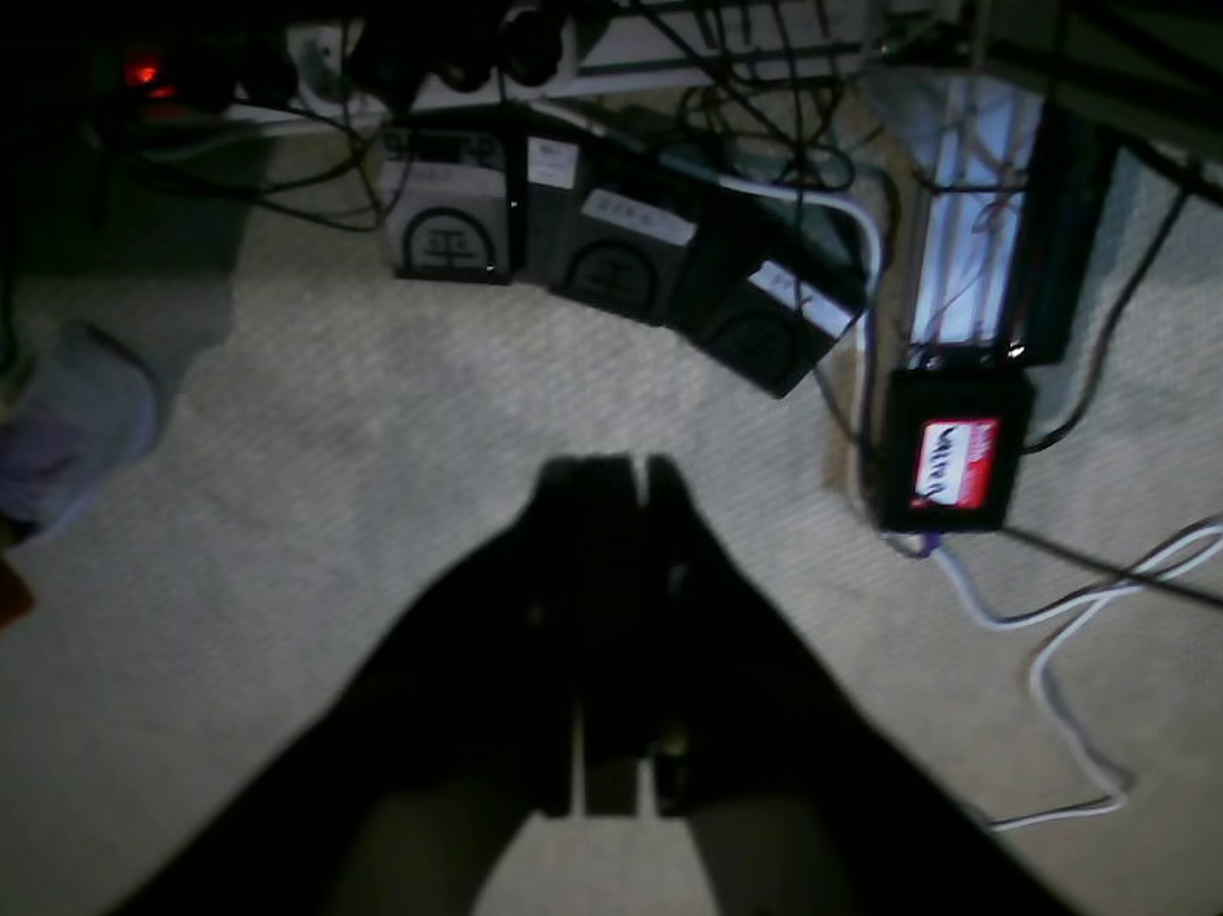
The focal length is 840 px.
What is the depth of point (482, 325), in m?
0.664
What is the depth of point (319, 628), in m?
0.850
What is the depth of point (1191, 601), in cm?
75.5
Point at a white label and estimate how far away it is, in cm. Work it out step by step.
Pixel: (650, 220)
Edges: (587, 199), (693, 235)
Span in the image = √((693 − 587)² + (235 − 199)²) = 112 px
Real span ≈ 7.8 cm
Depth = focal length × real span ÷ span in the image = 840 × 7.8 ÷ 112 = 58.5 cm
